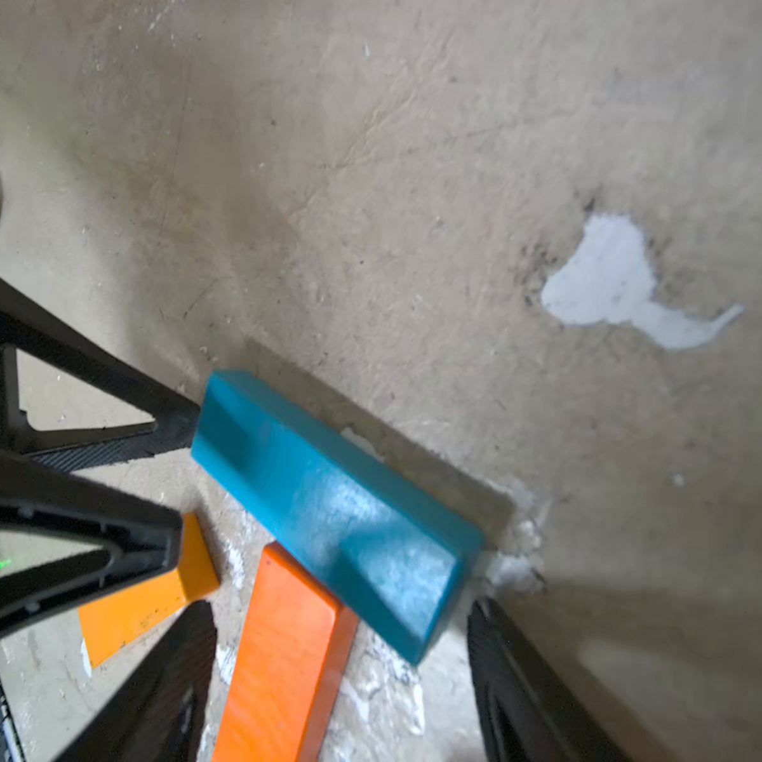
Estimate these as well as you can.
> Determine the lateral and vertical displacement of the end effector required to align it with the orange block at (279,658) in the gripper's frame. Roughly is fine.
left by 0.02 m; down by 0.03 m
